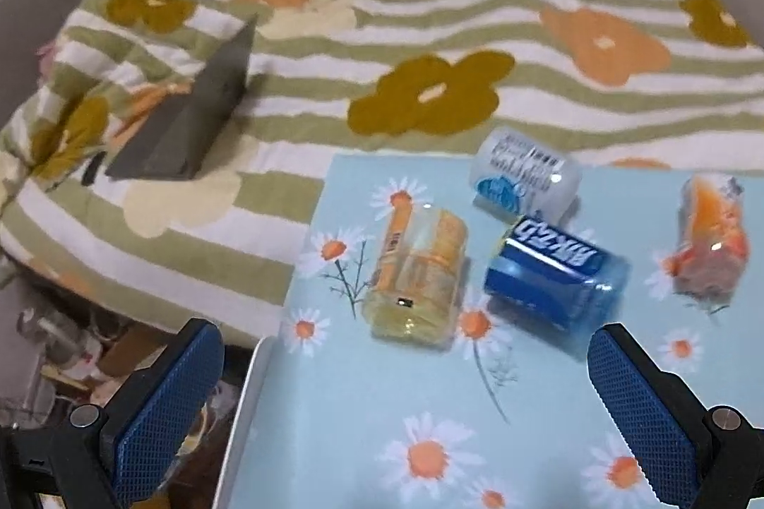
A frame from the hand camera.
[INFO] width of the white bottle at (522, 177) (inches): 3.3
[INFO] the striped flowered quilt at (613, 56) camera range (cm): 79.5
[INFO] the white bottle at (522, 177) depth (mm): 318
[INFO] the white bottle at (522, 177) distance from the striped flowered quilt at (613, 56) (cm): 64.7
